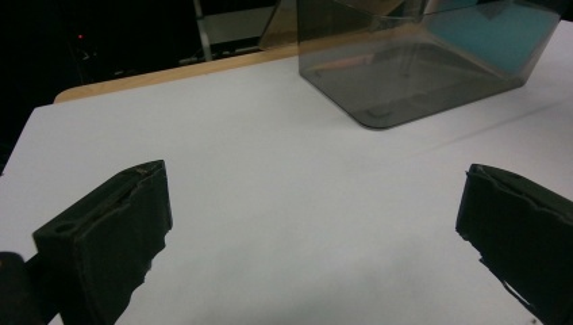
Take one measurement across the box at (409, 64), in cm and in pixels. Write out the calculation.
True span ≈ 25.7 cm
Opposite edges: (299, 64), (535, 64)
Span in the image = 535 - 299 = 236 px
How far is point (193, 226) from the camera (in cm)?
19.9
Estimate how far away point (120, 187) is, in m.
0.071
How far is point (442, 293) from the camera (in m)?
0.158
